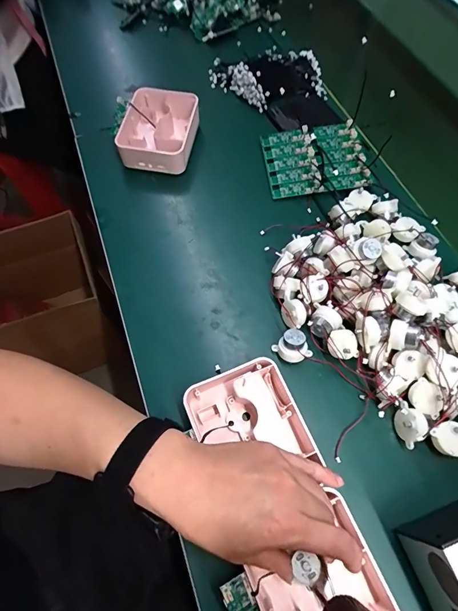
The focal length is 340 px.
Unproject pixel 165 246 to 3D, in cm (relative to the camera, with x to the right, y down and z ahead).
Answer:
(-8.4, -7.7, 45.2)

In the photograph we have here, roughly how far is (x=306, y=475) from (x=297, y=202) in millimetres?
353

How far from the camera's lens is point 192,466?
10.01 inches

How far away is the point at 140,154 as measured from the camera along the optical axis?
467 millimetres

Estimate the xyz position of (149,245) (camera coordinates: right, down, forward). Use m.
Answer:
(-0.104, -0.078, 0.449)

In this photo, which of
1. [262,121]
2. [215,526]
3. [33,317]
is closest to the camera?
[215,526]

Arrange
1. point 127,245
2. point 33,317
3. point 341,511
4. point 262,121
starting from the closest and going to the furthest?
point 341,511, point 127,245, point 262,121, point 33,317

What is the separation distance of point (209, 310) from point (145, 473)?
206mm

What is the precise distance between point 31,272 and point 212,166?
780 millimetres

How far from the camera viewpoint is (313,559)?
0.918 ft

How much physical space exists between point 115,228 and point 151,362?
0.198 metres

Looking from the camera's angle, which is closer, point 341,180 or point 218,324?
point 218,324

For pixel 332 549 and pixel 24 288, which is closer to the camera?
pixel 332 549

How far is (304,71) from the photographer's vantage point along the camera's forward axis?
556mm

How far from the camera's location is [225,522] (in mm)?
230

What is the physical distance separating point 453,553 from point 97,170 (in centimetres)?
59.2

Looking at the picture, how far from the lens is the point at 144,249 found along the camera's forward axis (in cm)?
44.7

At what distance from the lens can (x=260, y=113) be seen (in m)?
0.561

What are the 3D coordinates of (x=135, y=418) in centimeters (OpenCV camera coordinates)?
(-7.6, 9.2, 27.7)

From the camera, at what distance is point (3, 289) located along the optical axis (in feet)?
3.420

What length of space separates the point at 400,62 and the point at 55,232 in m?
0.903

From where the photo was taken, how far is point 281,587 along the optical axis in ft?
0.979

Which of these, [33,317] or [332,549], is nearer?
[332,549]
